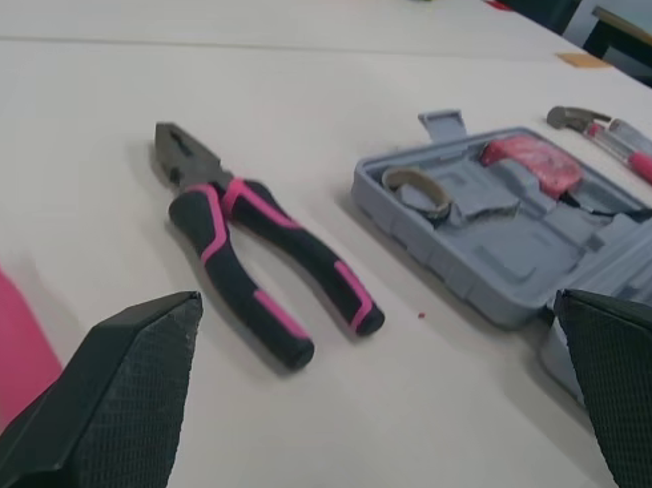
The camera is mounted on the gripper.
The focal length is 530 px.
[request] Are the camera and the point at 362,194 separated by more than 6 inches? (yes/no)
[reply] yes
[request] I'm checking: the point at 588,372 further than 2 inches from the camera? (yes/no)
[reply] yes
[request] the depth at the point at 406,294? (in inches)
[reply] ~9.0 inches
